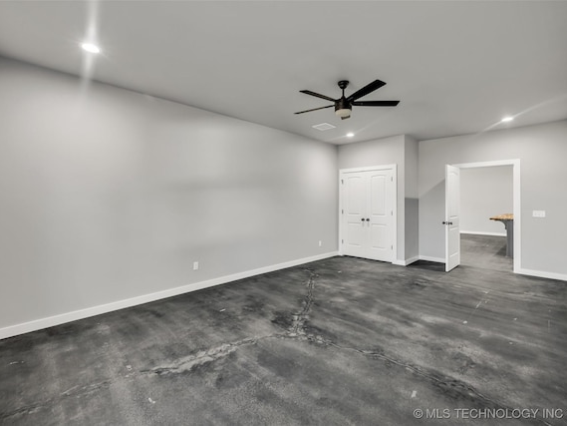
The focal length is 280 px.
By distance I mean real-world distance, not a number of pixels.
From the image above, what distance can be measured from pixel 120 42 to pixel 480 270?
666 cm

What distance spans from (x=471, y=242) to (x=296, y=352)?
8.82 meters

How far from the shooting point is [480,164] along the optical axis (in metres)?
5.73

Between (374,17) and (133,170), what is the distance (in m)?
3.13

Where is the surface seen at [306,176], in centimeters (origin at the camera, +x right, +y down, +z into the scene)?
(49, -80, 619)

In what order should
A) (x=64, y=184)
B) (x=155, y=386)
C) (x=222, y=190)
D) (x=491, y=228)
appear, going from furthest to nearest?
(x=491, y=228) > (x=222, y=190) > (x=64, y=184) > (x=155, y=386)

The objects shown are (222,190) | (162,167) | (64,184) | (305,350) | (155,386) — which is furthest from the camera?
(222,190)

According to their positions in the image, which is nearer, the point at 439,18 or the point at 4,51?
the point at 439,18

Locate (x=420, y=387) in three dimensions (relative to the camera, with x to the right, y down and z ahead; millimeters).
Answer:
(979, 1254, 2061)

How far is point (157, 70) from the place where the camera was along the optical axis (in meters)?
3.04

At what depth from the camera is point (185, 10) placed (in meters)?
2.12

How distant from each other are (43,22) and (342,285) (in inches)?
179

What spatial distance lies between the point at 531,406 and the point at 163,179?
4.21m

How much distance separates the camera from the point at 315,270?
5.48 meters

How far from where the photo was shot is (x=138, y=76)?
3180mm

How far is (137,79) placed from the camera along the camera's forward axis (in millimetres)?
3257

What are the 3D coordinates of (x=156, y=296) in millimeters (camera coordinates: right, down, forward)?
(-1732, 1143, 3827)

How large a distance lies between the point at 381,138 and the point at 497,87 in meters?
2.76

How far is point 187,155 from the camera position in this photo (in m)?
4.14

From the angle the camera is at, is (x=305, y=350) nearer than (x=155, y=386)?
No

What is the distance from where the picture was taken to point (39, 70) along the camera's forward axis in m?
2.93

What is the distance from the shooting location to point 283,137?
5.65 m

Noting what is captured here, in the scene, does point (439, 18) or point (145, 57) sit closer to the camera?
point (439, 18)
